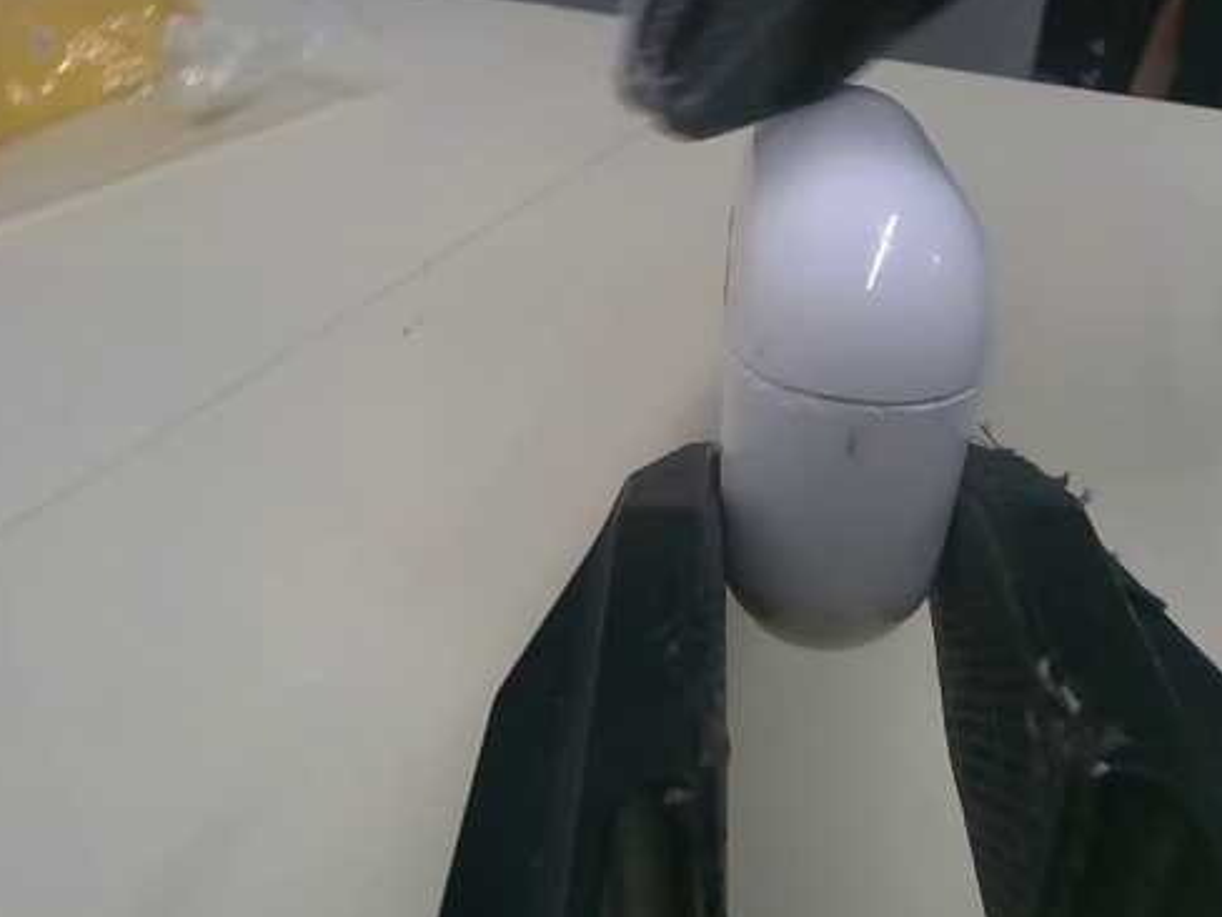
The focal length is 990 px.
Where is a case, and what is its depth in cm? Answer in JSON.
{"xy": [850, 402], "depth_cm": 7.0}
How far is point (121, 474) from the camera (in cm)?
24.0
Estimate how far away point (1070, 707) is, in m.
0.061
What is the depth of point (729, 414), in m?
0.078
